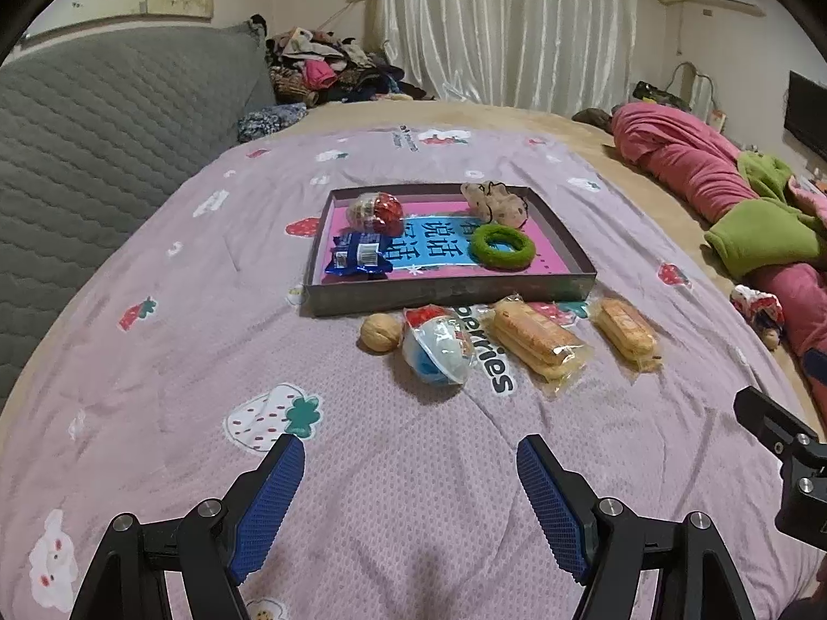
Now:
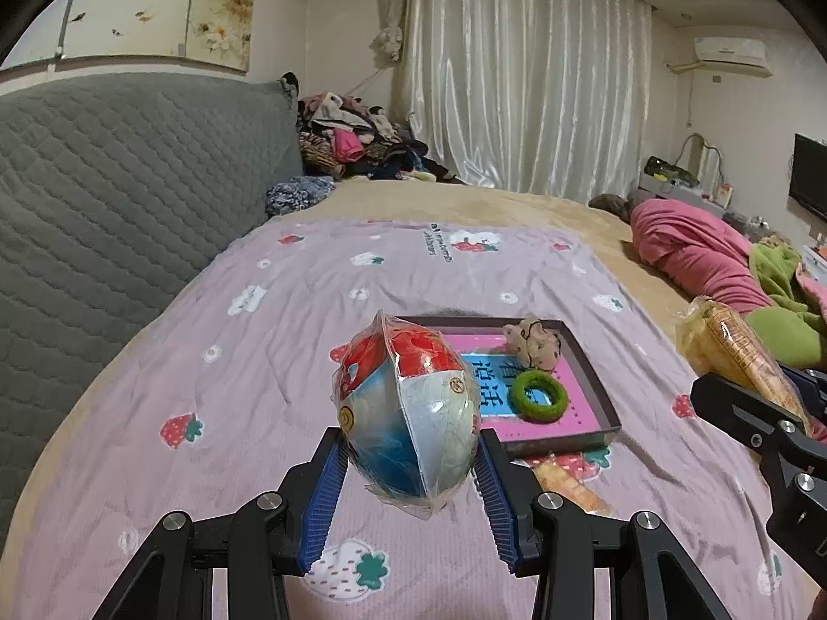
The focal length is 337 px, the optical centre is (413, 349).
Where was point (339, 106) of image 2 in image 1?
[309, 39]
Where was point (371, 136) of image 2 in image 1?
[344, 63]
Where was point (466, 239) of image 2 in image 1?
[435, 136]
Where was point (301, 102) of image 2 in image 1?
[270, 40]
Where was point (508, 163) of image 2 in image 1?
[489, 85]
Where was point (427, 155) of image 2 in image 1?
[404, 79]
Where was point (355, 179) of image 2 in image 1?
[329, 105]
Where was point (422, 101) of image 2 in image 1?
[396, 30]
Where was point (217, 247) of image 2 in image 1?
[188, 174]
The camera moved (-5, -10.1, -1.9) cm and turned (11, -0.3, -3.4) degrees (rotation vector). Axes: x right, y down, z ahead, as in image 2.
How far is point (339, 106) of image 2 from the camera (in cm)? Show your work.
Match in image 1: (309, 39)
Lens distortion: too large to triangulate
Depth ≈ 158.3 cm
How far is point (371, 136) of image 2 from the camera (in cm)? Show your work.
Match in image 1: (344, 63)
Lens distortion: too large to triangulate
Depth ≈ 163.0 cm
